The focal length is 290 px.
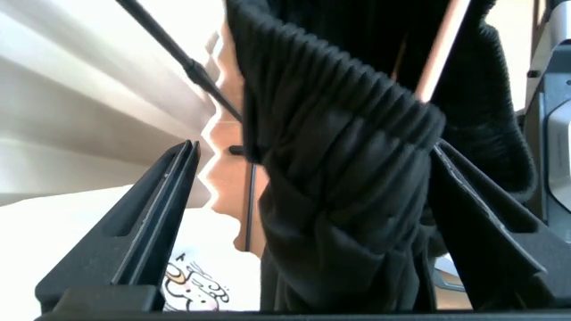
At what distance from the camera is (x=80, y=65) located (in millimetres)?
589

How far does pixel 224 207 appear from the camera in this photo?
3.931 ft

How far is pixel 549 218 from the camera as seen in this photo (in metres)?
0.330

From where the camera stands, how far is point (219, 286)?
613 millimetres

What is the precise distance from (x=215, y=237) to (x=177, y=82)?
53.3cm

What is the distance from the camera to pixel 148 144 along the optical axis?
2.755 feet

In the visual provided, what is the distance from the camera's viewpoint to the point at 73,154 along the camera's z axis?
1.957 feet

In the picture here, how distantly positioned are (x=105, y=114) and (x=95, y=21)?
0.198m

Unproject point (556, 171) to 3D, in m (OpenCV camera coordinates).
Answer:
(0.314, 0.012, 0.331)

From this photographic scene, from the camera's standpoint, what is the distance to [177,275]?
548 mm

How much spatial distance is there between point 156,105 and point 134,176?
222mm

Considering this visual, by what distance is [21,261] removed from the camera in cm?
32.8

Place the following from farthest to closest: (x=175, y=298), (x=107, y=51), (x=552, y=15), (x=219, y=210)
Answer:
1. (x=219, y=210)
2. (x=107, y=51)
3. (x=175, y=298)
4. (x=552, y=15)

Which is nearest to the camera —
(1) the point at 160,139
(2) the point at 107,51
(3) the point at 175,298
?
(3) the point at 175,298

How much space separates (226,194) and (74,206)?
2.546 ft

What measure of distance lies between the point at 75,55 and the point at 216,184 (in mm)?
733

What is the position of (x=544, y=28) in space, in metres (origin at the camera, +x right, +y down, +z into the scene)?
(0.336, -0.171, 0.371)

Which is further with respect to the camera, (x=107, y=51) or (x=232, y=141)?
(x=232, y=141)

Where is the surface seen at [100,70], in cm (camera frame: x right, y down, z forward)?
(-40.7, -20.2, 64.2)

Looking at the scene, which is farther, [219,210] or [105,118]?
[219,210]

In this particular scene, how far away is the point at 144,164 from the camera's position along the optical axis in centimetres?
84.2

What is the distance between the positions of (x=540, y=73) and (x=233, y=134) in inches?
41.89

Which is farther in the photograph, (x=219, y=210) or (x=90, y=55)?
(x=219, y=210)
